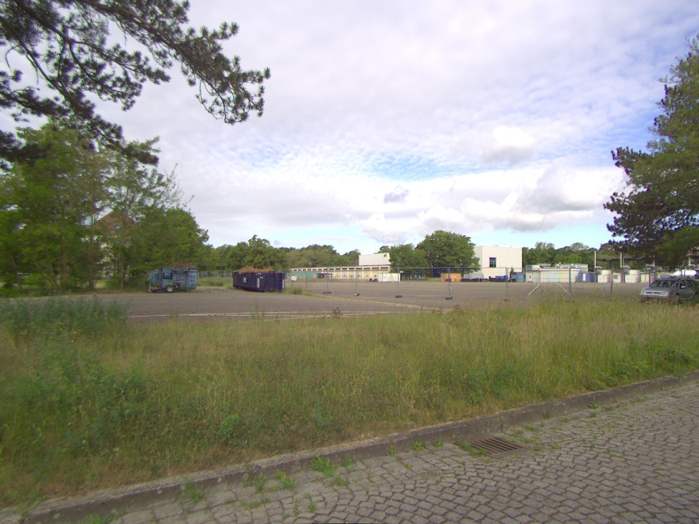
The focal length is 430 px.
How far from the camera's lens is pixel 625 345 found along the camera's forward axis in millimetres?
7390

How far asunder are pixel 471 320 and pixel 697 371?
12.3ft

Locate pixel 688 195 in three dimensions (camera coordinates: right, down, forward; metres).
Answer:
(20.71, -3.89, 26.47)

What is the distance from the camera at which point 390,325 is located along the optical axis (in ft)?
27.9

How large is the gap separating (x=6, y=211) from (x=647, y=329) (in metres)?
28.4

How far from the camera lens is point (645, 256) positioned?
29.1 meters

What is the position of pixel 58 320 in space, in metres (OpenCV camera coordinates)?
(-4.51, 0.88, 6.62)

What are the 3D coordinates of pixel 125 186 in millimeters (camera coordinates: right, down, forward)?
(-14038, -4537, 26869)

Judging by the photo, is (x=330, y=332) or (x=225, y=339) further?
(x=330, y=332)

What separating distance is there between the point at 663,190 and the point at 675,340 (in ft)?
71.5

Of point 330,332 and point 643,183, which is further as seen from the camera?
point 643,183

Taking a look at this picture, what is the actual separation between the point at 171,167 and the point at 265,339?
26.2 meters

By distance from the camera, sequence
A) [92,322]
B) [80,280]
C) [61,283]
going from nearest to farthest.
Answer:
[92,322] → [61,283] → [80,280]

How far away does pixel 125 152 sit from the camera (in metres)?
12.4

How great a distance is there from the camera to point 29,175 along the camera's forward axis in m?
24.8

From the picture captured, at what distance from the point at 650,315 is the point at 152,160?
1324 cm

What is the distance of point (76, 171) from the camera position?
2585cm

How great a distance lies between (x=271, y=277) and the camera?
115 feet

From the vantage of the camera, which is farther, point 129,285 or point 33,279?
point 129,285

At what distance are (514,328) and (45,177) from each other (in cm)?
2818

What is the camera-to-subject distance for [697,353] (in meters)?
7.95

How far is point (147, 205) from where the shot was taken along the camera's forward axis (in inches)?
1068

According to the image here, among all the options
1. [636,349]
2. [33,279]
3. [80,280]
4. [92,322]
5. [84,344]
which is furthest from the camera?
[80,280]
